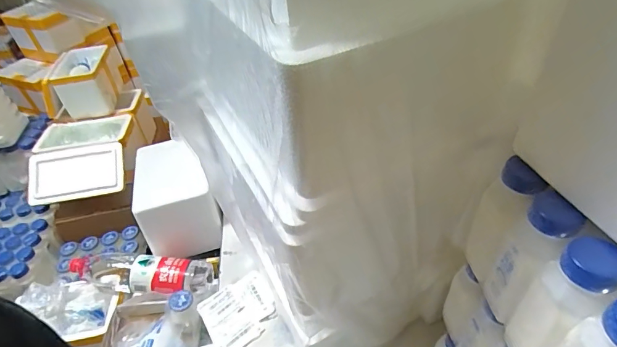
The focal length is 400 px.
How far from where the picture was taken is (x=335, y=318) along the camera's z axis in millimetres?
519

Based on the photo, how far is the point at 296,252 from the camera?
0.399 meters

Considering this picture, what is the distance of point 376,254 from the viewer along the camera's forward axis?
46.1cm

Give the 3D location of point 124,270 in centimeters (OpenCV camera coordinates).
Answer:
(-42.5, 22.5, 91.6)

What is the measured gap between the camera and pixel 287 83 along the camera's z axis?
0.265 meters

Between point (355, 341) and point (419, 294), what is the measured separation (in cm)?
12.4

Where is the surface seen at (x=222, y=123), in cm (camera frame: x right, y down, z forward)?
(-11.1, -6.4, 50.9)

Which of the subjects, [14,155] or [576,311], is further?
[14,155]

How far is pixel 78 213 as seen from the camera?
111.9 centimetres

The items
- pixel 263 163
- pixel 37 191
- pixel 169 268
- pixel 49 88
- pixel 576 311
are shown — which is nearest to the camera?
pixel 576 311

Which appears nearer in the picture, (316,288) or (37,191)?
(316,288)

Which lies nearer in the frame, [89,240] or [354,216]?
[354,216]

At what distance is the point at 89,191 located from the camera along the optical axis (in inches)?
41.83

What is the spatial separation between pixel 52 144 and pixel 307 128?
1122 mm

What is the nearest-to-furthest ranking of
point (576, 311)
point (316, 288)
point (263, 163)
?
point (576, 311), point (263, 163), point (316, 288)

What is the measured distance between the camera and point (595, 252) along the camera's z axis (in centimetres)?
29.3

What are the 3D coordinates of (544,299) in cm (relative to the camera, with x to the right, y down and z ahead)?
(19.1, 10.2, 31.9)

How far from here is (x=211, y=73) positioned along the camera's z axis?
1.660ft

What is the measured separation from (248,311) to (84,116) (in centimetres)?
84.2

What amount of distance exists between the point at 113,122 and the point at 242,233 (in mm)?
638

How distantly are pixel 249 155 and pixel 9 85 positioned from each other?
1.530m

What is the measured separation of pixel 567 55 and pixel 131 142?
1.214m

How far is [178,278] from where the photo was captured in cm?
86.8
